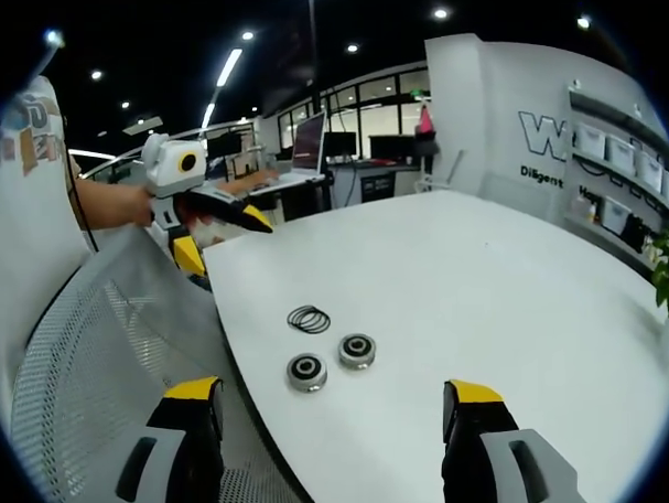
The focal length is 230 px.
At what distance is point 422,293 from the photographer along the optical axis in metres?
0.348

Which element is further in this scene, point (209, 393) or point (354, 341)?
point (354, 341)

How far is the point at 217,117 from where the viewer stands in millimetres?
3733

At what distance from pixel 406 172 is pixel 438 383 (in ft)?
7.817

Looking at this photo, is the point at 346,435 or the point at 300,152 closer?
the point at 346,435

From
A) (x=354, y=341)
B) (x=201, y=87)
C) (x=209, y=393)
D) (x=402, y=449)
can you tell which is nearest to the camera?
(x=209, y=393)

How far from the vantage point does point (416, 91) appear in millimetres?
2709

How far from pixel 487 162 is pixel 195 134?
4945 mm

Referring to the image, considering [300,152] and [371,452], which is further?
[300,152]

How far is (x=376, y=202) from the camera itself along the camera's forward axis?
0.850 m

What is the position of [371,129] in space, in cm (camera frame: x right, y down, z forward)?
(65.0, -213.7, 365.1)

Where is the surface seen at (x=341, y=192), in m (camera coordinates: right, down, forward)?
(0.062, -0.553, 2.141)

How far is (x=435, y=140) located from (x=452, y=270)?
7.549 ft

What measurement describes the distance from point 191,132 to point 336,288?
16.681 feet

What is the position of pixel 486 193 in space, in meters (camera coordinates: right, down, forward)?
(0.837, -0.333, 1.066)

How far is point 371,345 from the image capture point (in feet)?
0.790

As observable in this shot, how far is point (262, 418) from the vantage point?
0.177 metres

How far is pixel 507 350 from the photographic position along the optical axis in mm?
223

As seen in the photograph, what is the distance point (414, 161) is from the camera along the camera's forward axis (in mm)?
2430

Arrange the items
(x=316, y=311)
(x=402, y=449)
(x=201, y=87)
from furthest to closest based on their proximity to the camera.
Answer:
(x=201, y=87) → (x=316, y=311) → (x=402, y=449)

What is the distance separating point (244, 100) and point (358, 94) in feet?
6.916

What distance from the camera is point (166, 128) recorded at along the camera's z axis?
10.918 feet

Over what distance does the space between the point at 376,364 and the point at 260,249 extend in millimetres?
386
